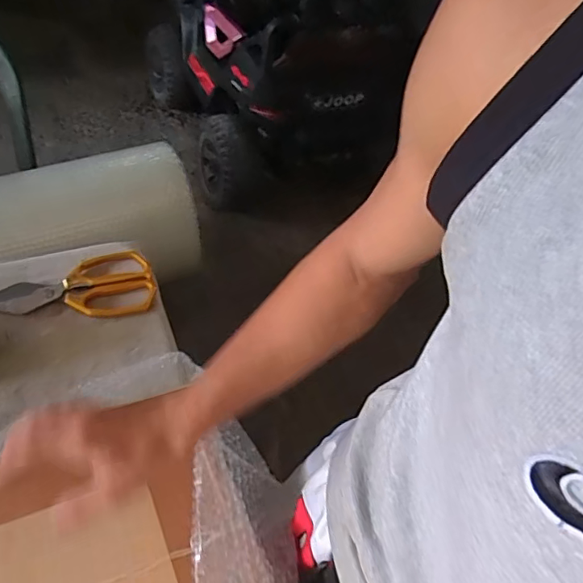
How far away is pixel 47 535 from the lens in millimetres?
435

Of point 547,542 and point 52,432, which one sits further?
point 52,432

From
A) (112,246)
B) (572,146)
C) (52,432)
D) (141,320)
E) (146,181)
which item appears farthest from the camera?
(146,181)

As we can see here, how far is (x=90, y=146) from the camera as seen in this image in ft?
6.443

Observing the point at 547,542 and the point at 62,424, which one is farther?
the point at 62,424

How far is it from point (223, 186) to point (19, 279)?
1.113 metres

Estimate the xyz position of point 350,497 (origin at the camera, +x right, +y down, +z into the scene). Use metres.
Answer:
(0.038, 0.151, 0.392)

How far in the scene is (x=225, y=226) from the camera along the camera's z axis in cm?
178.1

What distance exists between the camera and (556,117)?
0.183 metres

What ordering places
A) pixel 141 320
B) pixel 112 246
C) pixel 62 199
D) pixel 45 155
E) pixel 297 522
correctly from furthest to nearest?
pixel 45 155, pixel 62 199, pixel 112 246, pixel 141 320, pixel 297 522

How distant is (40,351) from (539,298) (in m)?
0.543

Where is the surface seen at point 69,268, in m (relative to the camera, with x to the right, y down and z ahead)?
(-0.303, -0.033, 0.645)

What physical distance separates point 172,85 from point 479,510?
219.8 cm

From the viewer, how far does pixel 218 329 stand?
5.954 feet

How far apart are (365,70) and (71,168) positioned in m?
0.993

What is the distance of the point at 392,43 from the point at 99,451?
1.505 metres

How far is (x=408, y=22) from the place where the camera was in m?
1.527

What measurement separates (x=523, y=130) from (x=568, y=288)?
0.055 meters

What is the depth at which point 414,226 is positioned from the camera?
32.2 centimetres

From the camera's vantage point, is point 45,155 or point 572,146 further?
point 45,155

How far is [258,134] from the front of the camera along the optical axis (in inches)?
62.91

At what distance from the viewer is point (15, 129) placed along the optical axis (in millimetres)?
933

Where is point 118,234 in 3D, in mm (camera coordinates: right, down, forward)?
(-333, -110, 916)
